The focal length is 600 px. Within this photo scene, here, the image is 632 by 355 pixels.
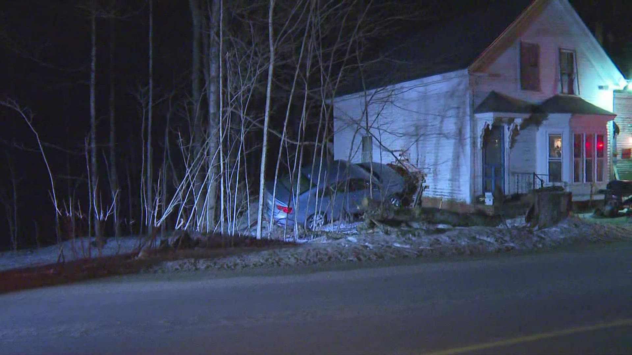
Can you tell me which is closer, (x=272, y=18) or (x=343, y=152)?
(x=272, y=18)

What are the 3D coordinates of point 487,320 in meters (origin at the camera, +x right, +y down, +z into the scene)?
(2.02, 1.69, 7.10)

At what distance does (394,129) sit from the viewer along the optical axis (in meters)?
21.7

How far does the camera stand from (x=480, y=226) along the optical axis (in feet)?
45.3

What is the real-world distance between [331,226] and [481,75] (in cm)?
749

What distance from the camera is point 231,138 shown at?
62.4 ft

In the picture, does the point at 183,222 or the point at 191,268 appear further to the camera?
the point at 183,222

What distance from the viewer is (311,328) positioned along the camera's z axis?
6875mm

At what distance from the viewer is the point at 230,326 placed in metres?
6.94

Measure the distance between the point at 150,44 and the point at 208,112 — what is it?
3.30m

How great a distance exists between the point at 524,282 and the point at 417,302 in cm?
216

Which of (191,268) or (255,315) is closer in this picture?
(255,315)

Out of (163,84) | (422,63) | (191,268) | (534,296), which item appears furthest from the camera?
(163,84)

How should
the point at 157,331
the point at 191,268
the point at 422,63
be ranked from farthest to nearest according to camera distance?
the point at 422,63 > the point at 191,268 > the point at 157,331

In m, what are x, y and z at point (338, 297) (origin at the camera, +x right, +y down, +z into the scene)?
(0.31, 1.66, 8.33)

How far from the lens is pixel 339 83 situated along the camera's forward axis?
70.5 feet

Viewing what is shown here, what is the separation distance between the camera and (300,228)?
14.6 metres

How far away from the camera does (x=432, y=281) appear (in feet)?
30.6

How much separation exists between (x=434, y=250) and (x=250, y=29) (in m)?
9.36

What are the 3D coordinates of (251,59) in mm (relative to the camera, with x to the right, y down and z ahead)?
(-1609, -2935, 14992)

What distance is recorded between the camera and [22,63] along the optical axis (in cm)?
2320

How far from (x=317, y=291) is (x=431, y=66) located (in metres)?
12.7

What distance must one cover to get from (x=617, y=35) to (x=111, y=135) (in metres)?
21.7
